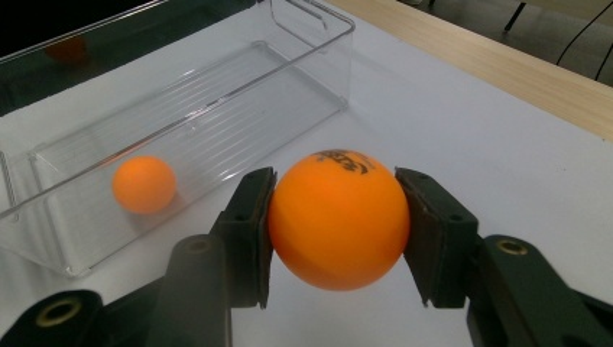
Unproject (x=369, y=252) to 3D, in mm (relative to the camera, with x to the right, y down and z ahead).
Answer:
(15, 19, 73)

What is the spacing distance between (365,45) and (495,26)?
1.623 m

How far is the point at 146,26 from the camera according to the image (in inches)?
10.89

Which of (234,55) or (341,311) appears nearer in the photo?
(341,311)

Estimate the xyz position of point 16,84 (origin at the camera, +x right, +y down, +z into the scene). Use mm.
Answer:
(-225, -69, 243)

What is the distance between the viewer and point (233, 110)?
198mm

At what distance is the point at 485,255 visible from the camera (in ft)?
0.214

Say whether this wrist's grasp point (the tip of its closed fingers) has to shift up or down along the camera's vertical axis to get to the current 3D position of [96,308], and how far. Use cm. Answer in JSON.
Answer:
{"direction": "down", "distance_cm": 1.7}

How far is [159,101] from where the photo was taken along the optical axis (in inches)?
12.19

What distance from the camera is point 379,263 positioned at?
0.076m

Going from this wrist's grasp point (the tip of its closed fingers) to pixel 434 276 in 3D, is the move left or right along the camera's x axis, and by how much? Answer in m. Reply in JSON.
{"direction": "right", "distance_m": 0.021}

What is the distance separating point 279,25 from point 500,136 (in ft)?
0.737

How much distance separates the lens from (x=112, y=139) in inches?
11.16

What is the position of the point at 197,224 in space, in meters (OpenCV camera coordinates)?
(-0.078, 0.037, 0.225)

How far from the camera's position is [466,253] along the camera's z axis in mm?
71

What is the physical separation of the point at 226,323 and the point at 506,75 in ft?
1.237

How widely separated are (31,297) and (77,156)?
0.120m

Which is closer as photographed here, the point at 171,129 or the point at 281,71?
the point at 171,129

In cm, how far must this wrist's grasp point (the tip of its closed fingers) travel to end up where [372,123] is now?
17.3

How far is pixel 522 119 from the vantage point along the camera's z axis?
25.9 cm

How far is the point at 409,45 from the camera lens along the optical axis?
336mm

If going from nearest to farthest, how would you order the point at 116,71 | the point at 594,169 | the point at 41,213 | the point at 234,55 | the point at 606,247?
the point at 41,213
the point at 606,247
the point at 594,169
the point at 116,71
the point at 234,55

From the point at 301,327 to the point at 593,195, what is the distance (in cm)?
21.4

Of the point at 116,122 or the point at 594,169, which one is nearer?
the point at 594,169

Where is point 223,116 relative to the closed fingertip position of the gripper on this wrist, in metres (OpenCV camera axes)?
(-0.060, -0.042, 0.082)

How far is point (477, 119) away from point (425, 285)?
230 millimetres

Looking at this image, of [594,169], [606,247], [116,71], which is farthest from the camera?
[116,71]
